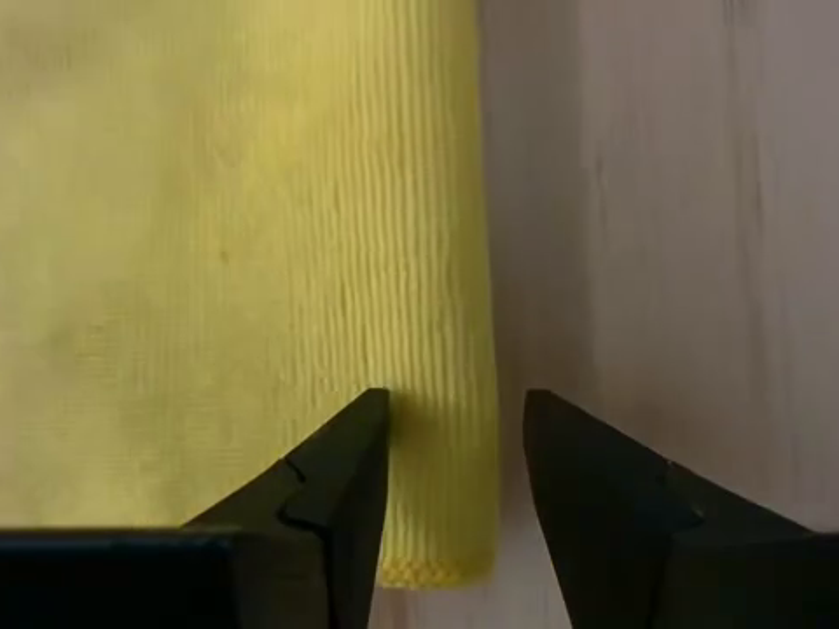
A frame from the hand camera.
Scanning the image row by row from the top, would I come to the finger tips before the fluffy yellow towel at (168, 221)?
No

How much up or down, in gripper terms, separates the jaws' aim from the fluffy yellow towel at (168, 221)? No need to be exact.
Up: 3 centimeters

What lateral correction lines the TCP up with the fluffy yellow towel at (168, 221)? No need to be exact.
Left: 6 centimeters

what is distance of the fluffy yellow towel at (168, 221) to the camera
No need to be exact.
About 12 centimeters

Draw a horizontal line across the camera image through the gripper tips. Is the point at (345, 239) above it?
Yes

